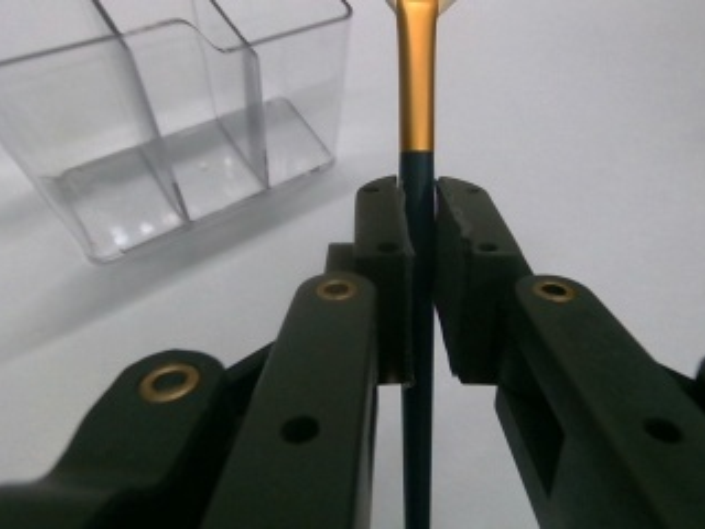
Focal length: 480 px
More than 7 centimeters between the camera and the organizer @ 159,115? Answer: Yes.
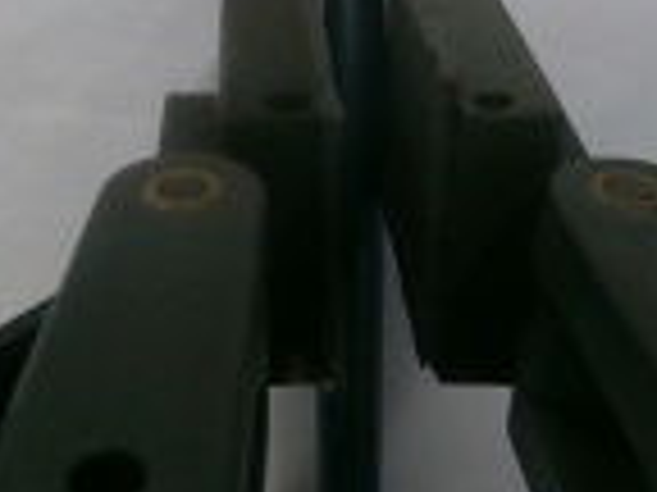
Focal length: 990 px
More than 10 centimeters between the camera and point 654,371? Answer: No.
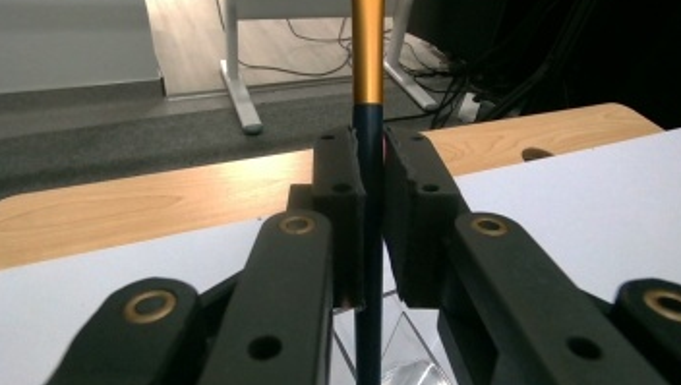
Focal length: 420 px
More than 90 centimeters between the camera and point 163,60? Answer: Yes.
